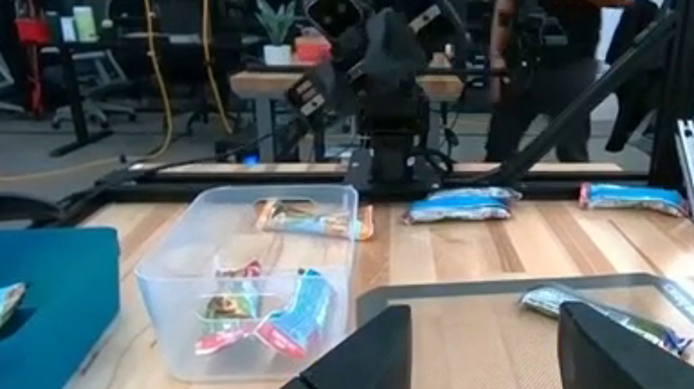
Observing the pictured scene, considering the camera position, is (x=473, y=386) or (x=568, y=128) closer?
(x=473, y=386)

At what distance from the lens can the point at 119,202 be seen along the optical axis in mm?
787

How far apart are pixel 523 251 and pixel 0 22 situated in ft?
15.604

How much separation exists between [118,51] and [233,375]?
13.549 feet

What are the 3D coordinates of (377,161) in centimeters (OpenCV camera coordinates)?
(4.2, -4.2, 74.8)

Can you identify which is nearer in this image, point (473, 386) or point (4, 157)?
point (473, 386)

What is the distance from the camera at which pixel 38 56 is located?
4345 mm

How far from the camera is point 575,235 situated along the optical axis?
24.63 inches

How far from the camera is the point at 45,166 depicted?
389.1cm

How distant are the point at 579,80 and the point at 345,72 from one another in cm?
158.7

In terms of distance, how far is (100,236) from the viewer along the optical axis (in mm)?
501

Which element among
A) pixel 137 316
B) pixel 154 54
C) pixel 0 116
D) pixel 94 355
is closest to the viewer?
pixel 94 355

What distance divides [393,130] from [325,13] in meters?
0.197

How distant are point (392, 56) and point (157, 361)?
32.1 cm

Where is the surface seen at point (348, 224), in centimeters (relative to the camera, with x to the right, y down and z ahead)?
(0.5, 3.4, 66.0)

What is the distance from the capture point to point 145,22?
4.151 m

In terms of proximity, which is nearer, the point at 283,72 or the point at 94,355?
the point at 94,355

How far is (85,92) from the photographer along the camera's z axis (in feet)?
14.109

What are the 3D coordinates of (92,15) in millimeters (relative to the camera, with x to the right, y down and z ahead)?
(-1604, -1146, 4110)

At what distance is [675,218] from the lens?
2.141ft

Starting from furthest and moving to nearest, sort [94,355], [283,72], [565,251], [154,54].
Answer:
[154,54] > [283,72] > [565,251] > [94,355]

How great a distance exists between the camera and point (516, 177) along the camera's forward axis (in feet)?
2.477

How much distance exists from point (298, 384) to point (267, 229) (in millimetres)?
609
